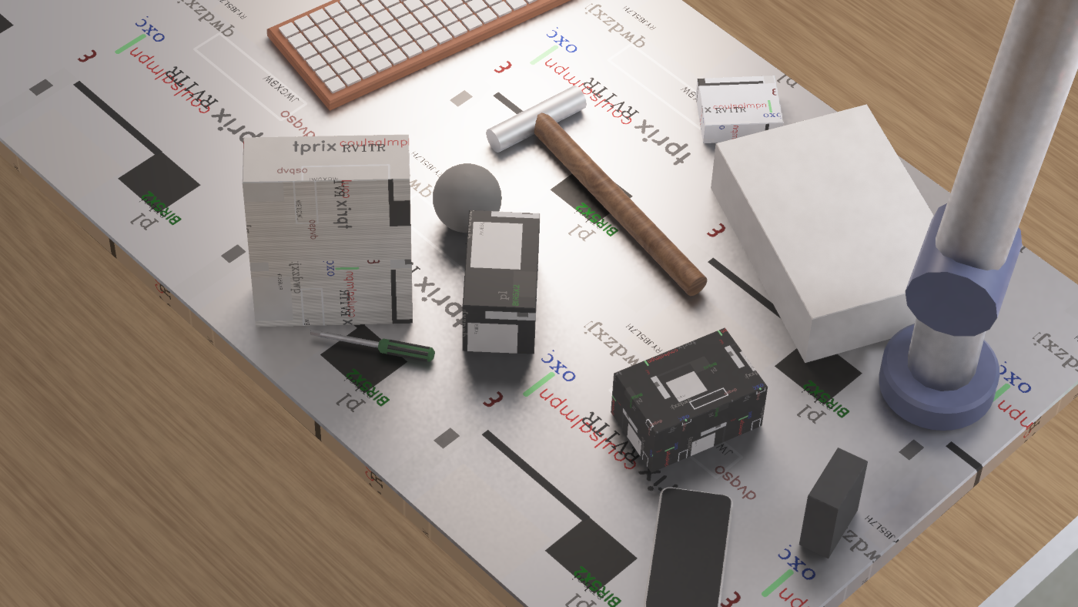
**Give me the depth of the box at column 826, row 226. In feet, please.**
8.5

**Camera distance of the spot at pixel column 538, row 10, in feet?**
9.4

**depth from camera for the ball at column 465, row 194
In feet, please.**
8.6

**I want to know how far the spot at pixel column 342, row 55 is from the camera. In feet, please.**
9.2

